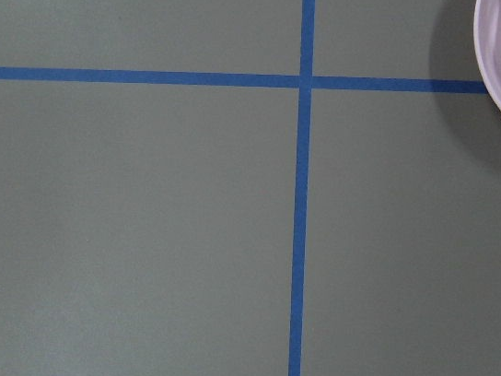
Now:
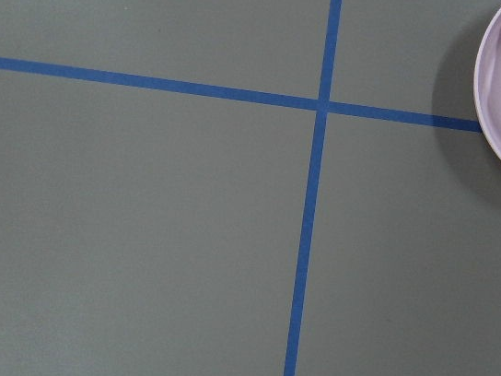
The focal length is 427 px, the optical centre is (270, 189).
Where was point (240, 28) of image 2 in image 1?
[207, 4]
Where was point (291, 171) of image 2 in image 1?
[277, 158]
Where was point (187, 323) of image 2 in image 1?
[181, 327]
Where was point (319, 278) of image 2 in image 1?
[317, 271]
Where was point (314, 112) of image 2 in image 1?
[296, 90]
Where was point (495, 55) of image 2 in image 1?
[498, 3]
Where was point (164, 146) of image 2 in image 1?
[138, 142]
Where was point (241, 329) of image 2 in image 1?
[239, 330]
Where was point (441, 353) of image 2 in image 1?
[459, 341]
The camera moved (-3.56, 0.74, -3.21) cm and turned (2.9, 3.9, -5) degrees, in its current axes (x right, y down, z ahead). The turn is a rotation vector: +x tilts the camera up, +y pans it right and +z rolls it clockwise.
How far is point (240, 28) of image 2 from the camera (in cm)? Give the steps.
Same point in image 1: (207, 4)
Lens distortion: small
Corrected for the turn = (207, 4) rotated by (-2.9, -3.9, 5) degrees = (194, 21)
Shift in x = 194 − 240 = -46 px
Pixels from centre = 194 − 270 = -76 px
Depth = (focal length × move right − pixels from centre × move ahead) ÷ shift = (427 × (-3.56) − (-76) × (-3.21)) ÷ (-46) = (-1520.12 − 243.96) ÷ (-46) = -1764.08 ÷ (-46) = 38.3 cm
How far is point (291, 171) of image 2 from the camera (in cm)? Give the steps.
Same point in image 1: (277, 158)
Lens distortion: small
Corrected for the turn = (277, 158) rotated by (-2.9, -3.9, 5) degrees = (250, 179)
Shift in x = 250 − 291 = -41 px
Pixels from centre = 250 − 270 = -20 px
Depth = (focal length × move right − pixels from centre × move ahead) ÷ shift = (427 × (-3.56) − (-20) × (-3.21)) ÷ (-41) = (-1520.12 − 64.2) ÷ (-41) = -1584.32 ÷ (-41) = 38.6 cm
